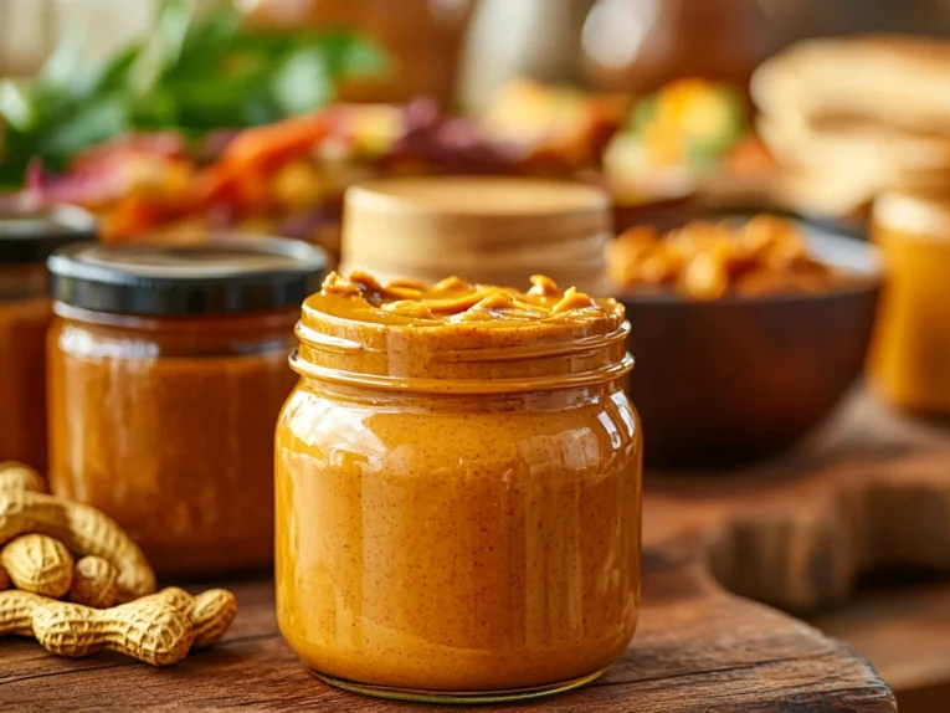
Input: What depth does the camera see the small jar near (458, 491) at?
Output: 0.568 m
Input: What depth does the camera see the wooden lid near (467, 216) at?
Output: 0.698 m
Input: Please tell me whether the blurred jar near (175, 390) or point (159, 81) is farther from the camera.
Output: point (159, 81)
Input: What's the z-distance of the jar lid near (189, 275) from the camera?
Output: 0.645 m
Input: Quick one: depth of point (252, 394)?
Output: 0.653 m
